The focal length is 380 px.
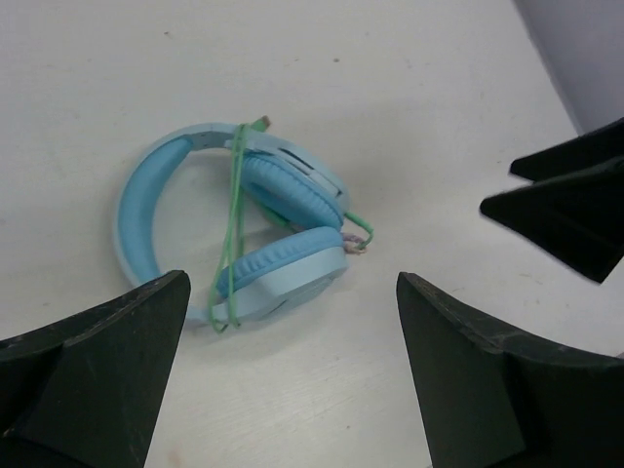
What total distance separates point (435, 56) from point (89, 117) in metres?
0.467

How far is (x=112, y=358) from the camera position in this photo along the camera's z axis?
93 millimetres

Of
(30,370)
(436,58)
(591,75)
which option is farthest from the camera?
(591,75)

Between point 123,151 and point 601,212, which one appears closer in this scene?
point 601,212

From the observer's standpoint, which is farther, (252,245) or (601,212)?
(252,245)

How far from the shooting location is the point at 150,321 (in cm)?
11.5

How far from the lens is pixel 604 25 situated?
1.991 feet

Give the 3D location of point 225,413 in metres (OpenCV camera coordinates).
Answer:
(-0.072, 0.160, 0.345)

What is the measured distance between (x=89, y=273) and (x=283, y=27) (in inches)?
14.54

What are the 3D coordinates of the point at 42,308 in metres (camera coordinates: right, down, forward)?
(-0.223, 0.060, 0.321)

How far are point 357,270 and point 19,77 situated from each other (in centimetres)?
38.8

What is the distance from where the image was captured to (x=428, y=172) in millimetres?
494

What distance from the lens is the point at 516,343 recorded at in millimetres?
80

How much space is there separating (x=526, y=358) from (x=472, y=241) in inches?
17.98

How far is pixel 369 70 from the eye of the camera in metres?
0.508

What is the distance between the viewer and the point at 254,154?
1.108ft

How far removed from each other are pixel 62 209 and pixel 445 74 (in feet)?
1.695

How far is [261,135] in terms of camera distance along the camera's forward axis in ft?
1.117

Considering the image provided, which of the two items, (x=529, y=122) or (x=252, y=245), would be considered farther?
(x=529, y=122)

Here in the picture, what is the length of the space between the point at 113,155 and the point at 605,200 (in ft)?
1.295

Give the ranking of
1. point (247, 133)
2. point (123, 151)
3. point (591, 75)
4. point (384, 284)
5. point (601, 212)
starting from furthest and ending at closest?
point (591, 75) > point (384, 284) > point (123, 151) > point (247, 133) > point (601, 212)

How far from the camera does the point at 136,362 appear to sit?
10.5cm

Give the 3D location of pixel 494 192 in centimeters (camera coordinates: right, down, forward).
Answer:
(26.1, -6.2, 52.1)
